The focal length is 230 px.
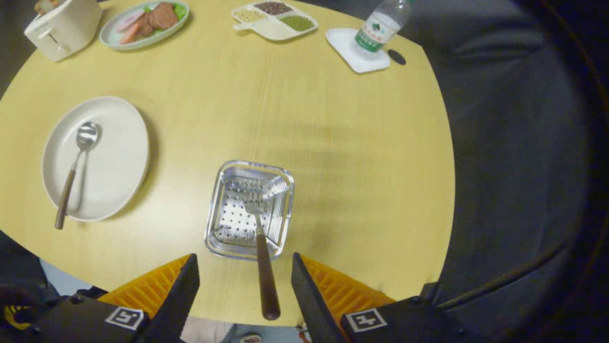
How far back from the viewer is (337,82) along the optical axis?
39.4 centimetres

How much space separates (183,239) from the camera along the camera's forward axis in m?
0.26

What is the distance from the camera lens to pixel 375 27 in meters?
0.32

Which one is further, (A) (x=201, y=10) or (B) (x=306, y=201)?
(A) (x=201, y=10)

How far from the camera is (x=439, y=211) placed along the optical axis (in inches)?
15.56

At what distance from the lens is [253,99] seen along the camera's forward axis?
33.7cm

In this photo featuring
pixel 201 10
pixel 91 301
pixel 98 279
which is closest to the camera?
pixel 91 301

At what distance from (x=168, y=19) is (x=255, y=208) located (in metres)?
0.47

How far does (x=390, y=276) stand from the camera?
33.1 cm

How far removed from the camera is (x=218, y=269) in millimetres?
258

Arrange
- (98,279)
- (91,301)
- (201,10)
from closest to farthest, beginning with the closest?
1. (91,301)
2. (98,279)
3. (201,10)

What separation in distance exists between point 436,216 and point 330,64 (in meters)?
0.39

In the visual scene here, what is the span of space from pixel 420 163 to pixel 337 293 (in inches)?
14.92

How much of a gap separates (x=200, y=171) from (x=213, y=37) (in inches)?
12.50

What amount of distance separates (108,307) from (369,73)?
1.735ft

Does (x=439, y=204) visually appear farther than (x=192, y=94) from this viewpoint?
Yes

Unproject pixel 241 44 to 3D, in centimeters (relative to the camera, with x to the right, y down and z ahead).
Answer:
(-10.6, -28.1, 36.5)

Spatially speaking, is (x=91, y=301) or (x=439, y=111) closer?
(x=91, y=301)

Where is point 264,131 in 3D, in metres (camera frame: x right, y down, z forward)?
(-0.057, -0.068, 0.328)

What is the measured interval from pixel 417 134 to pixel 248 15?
45.0 centimetres

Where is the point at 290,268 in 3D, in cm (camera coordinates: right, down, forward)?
(-1.3, 15.1, 28.7)

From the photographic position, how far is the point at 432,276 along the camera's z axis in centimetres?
36.0

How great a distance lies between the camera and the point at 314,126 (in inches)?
13.96
